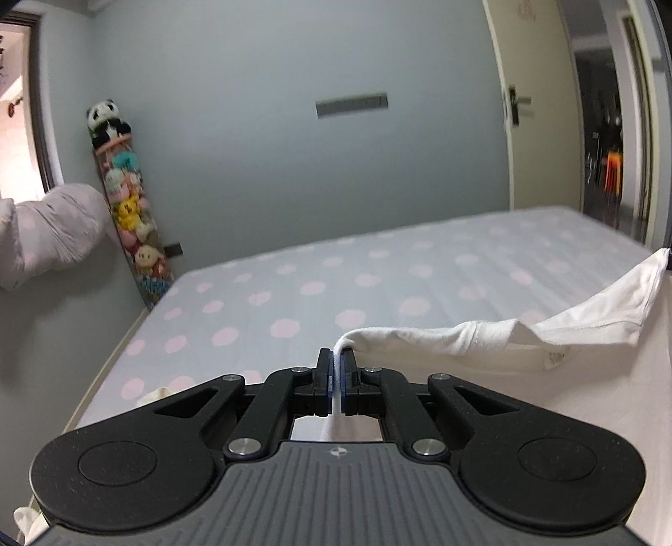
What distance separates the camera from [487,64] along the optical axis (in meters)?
1.420

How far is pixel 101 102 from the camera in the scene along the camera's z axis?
1.159m

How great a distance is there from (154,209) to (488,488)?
1.860 metres

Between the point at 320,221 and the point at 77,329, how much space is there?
1405 millimetres

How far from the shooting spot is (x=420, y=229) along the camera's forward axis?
1105 mm

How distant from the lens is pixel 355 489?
4.9 centimetres

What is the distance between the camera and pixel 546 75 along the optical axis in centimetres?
142.0

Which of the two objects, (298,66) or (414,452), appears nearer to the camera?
(414,452)

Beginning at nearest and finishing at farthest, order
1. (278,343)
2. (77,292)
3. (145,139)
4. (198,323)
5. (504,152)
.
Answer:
(278,343)
(198,323)
(77,292)
(145,139)
(504,152)

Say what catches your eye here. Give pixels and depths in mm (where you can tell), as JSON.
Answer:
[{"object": "rolled duvet", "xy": [46, 231]}, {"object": "open door", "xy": [542, 105], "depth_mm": 1509}, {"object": "white garment", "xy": [525, 336]}, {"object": "bed", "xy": [336, 273], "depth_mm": 878}]

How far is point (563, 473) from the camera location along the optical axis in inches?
1.66

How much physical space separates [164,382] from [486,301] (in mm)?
706

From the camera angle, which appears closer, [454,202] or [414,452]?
[414,452]

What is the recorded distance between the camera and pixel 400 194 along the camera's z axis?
169.8 cm

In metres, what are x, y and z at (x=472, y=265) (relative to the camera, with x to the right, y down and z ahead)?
(0.363, -0.039, 0.797)

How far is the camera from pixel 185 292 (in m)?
0.930

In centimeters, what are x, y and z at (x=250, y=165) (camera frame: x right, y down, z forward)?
(-45.3, -58.9, 151.1)

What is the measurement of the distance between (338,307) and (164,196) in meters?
1.334
